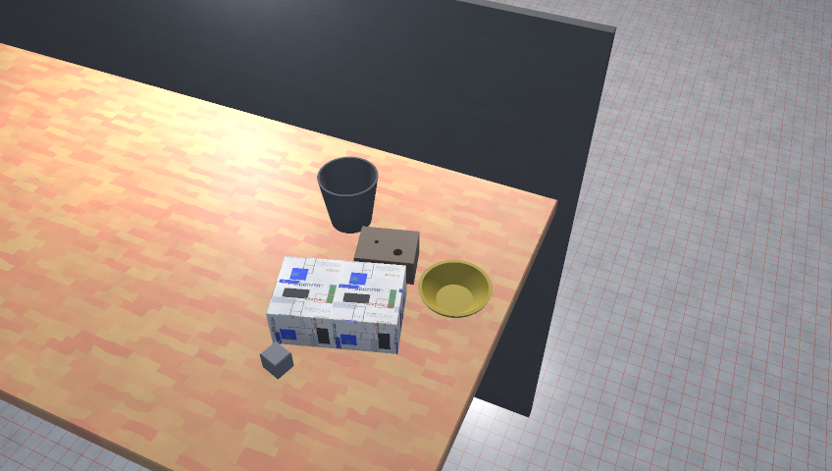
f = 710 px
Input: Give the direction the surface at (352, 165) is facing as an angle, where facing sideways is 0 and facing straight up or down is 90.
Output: 9°
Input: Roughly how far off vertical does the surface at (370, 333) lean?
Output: 0°
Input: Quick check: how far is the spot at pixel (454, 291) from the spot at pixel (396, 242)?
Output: 10.6 cm
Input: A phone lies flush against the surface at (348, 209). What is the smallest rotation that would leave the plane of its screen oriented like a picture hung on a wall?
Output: 9°
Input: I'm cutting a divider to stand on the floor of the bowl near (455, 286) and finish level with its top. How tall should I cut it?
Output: 2.4 cm
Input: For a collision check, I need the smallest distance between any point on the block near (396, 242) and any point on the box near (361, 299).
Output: 2.0 cm
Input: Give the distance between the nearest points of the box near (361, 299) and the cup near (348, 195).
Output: 10.0 cm
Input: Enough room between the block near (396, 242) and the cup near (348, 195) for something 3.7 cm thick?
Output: Nope
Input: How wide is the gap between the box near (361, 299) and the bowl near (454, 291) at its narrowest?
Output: 1.7 cm
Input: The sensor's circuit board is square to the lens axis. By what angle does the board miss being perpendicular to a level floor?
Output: 45°
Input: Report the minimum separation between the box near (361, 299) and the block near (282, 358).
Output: 1.6 cm
